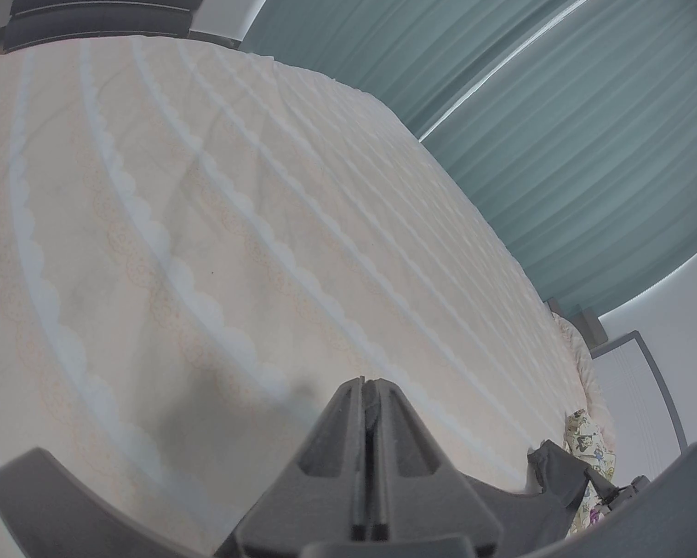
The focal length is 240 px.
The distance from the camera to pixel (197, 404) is 109 mm.
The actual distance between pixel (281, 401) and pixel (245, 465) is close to 43 mm.
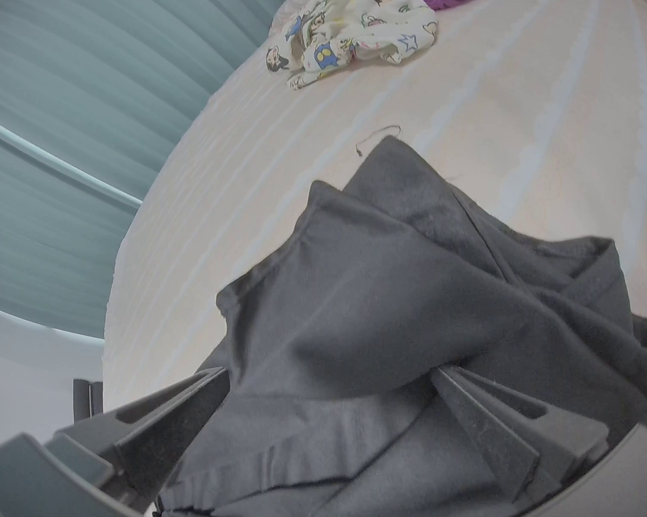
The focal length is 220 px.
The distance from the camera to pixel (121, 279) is 733 mm.
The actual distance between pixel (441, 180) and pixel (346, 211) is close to 65 mm.
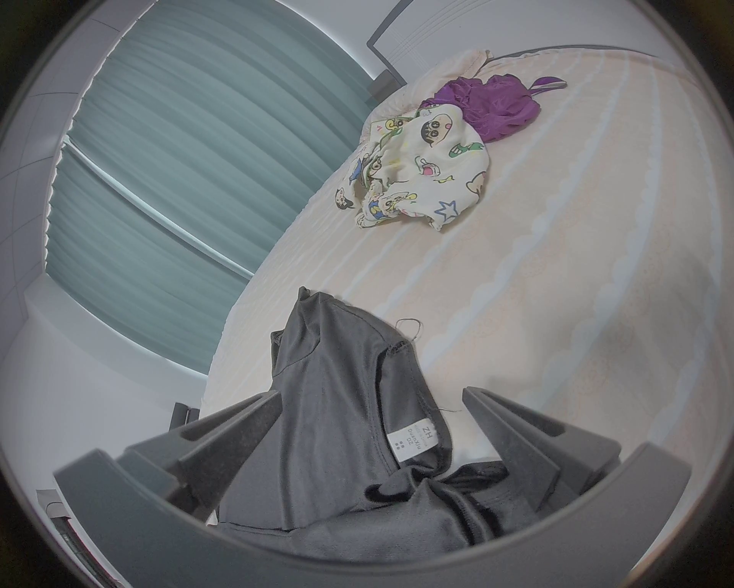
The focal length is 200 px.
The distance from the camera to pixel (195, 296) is 1488 mm.
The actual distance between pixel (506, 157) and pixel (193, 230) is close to 1877 mm.
